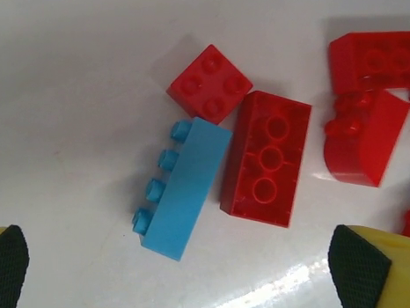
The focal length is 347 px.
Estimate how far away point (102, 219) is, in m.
0.18
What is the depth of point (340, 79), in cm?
19.4
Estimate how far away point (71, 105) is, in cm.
18.5
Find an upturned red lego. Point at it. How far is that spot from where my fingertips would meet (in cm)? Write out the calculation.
Where the fingertips would meet: pixel (177, 243), depth ≈ 9.4 cm
Upturned red lego: pixel (267, 157), depth ≈ 17.5 cm
Forward = object depth - fingertip depth = 17.5 - 9.4 = 8.1 cm
Right of the fingertips ≈ 4.7 cm
Down from the fingertips ≈ -1.3 cm
Straight-line distance = √(forward² + right² + down²) = √(8.1² + 4.7² + (-1.3)²) = 9.5 cm
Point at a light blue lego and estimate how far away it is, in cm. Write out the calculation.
Position in the image: (184, 187)
Edges: (151, 250), (206, 121)
Apparent size = √((206 - 151)² + (250 - 121)²) = 140 px
Physical size ≈ 6.3 cm
Distance = focal length × physical size / apparent size = 347 × 6.3 / 140 = 15.6 cm
